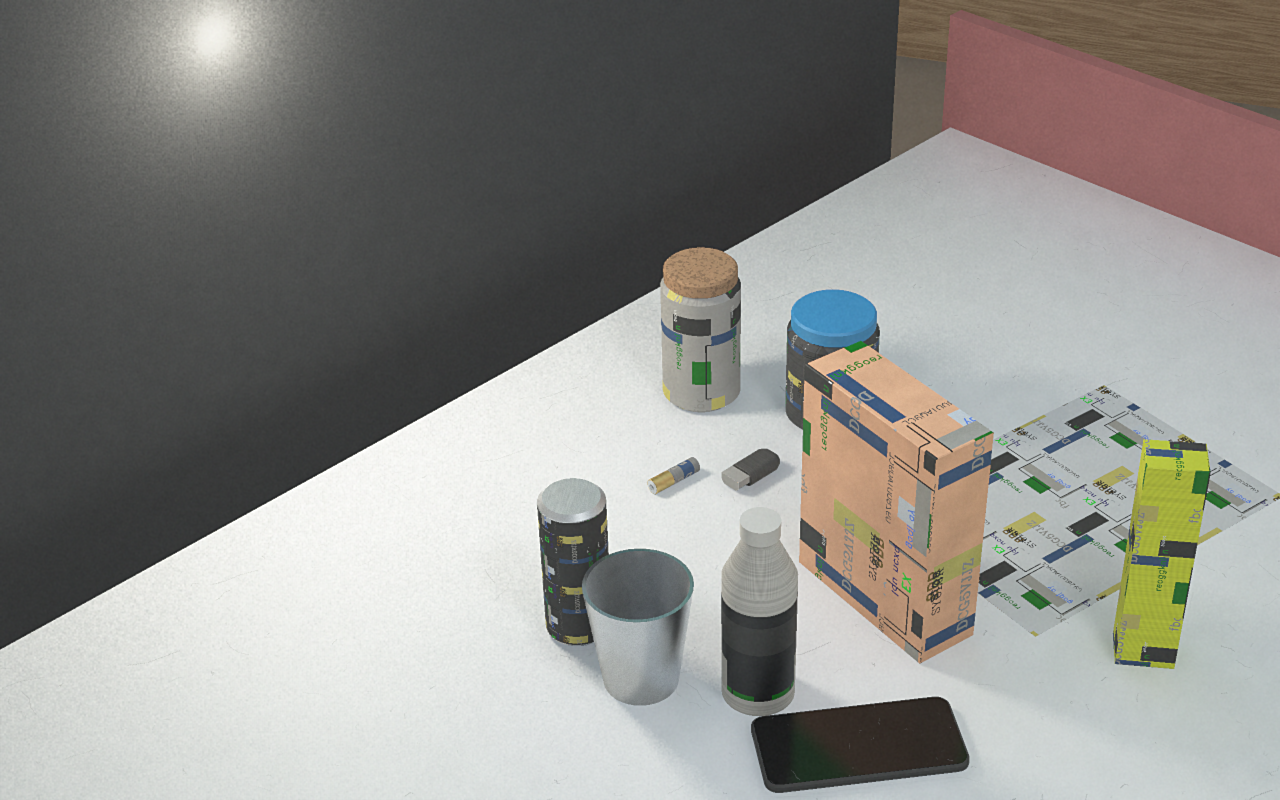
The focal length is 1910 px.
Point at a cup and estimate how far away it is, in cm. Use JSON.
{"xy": [641, 645], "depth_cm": 141.3}
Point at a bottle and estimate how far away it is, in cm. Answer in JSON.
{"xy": [759, 618], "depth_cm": 139.2}
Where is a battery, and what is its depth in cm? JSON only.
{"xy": [673, 475], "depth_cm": 167.5}
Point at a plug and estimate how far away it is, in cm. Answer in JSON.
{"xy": [751, 469], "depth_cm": 167.3}
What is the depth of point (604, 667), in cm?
145.2
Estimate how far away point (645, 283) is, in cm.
209.5
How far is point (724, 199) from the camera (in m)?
2.13
